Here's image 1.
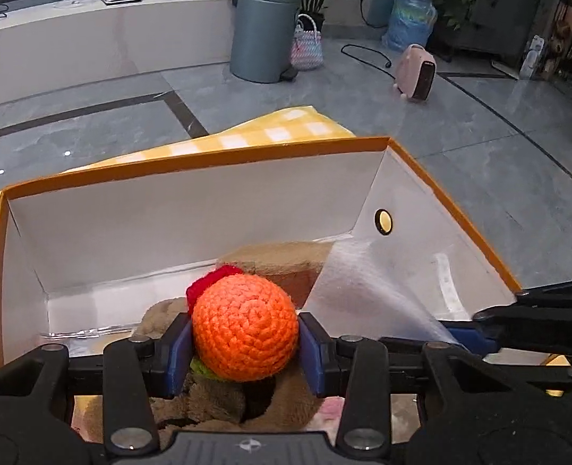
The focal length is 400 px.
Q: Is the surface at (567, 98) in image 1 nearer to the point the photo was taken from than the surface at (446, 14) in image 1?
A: Nope.
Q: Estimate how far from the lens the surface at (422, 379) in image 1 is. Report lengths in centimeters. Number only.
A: 9
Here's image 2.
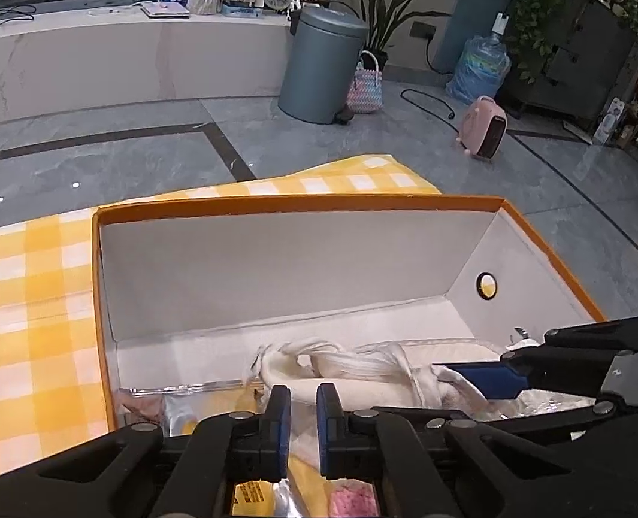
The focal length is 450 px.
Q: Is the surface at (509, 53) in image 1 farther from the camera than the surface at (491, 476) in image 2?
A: Yep.
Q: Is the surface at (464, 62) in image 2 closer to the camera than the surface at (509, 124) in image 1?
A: Nope.
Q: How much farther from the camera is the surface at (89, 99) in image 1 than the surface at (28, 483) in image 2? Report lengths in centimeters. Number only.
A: 119
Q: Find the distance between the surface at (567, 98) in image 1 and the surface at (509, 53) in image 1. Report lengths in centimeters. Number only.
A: 74
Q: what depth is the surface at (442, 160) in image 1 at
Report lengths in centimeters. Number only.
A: 134
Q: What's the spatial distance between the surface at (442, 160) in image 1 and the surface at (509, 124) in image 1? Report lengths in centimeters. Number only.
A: 84
